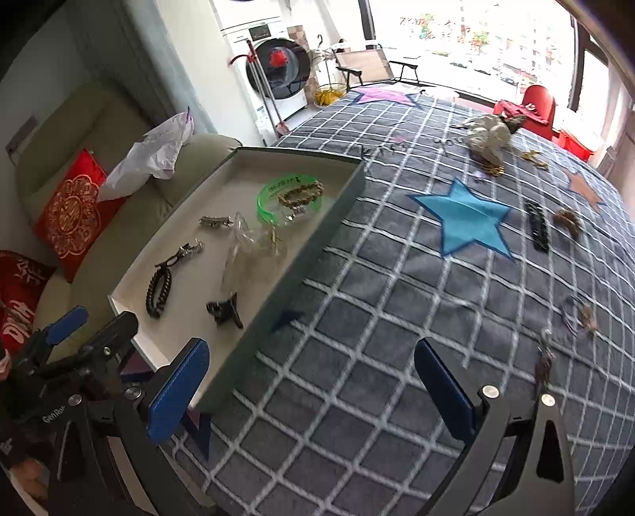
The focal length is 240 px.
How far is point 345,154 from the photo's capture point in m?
0.320

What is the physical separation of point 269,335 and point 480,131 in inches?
15.64

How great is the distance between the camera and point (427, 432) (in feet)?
0.439

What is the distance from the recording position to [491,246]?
19.9 centimetres

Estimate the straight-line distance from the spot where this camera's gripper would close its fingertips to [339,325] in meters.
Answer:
0.069

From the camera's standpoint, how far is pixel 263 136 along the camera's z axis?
1.229 metres

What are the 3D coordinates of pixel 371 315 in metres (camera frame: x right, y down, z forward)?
(0.050, 0.036, 0.193)

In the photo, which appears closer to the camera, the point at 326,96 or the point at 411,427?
the point at 411,427

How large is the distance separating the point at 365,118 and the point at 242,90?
3.082 ft

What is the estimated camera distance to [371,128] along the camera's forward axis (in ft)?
1.156

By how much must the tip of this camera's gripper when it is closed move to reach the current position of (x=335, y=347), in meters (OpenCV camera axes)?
(0.018, 0.024, 0.056)

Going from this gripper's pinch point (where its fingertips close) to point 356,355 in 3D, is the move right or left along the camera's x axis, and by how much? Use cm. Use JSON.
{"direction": "right", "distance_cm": 3.5}

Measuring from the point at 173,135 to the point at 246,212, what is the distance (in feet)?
1.455

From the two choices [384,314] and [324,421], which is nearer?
[324,421]

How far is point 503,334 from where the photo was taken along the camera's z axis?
0.154 m

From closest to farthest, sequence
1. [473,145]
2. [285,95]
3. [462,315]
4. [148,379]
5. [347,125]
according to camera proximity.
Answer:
[462,315] < [148,379] < [473,145] < [347,125] < [285,95]

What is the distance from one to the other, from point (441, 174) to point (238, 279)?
27.6 centimetres

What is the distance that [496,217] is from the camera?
214mm

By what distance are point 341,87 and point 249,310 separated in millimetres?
2111

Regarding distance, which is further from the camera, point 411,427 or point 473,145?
point 473,145

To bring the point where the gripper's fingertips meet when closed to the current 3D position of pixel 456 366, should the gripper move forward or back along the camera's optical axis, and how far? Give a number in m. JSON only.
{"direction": "back", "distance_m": 0.053}

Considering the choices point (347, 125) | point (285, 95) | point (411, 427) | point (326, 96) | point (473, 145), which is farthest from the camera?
point (326, 96)

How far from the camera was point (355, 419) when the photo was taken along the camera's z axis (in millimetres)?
152

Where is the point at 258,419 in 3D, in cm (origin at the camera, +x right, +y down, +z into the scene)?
(-4.1, 11.6, 16.3)

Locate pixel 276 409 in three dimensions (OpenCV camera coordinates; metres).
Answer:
(-0.026, 0.107, 0.166)

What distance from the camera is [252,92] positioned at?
4.076 feet

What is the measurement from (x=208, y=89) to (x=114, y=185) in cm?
57.8
